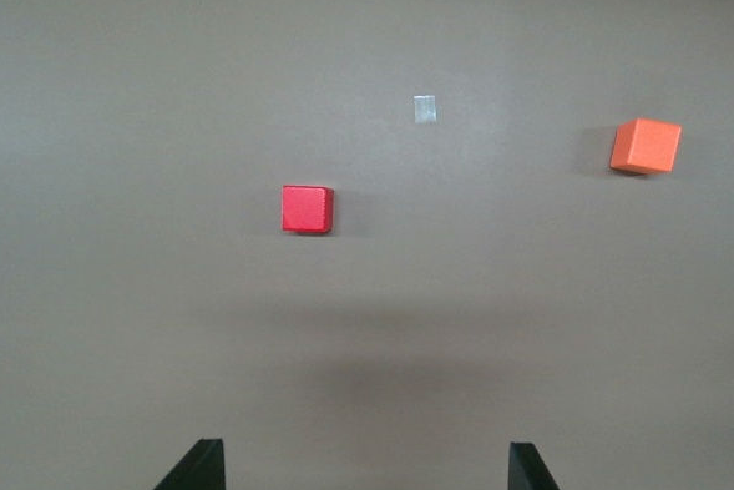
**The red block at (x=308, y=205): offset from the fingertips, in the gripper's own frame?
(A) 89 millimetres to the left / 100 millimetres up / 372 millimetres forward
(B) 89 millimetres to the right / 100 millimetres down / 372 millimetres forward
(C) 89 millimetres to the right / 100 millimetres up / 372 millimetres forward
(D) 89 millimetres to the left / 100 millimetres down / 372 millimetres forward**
(A)

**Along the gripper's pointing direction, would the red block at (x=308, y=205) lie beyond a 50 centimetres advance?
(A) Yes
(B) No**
(B)

